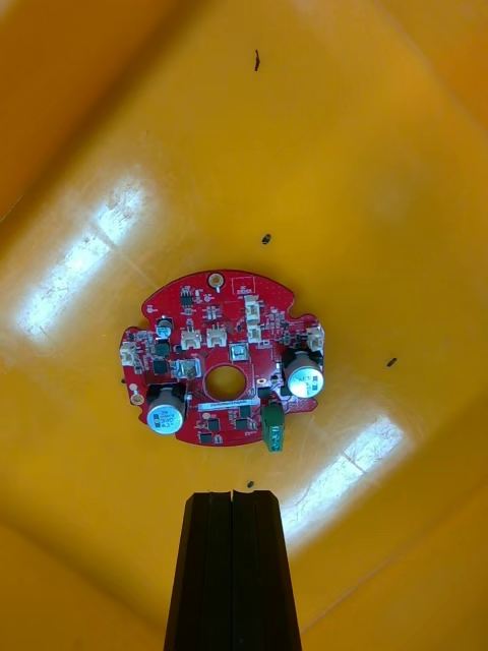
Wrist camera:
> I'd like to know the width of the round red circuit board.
8.9cm
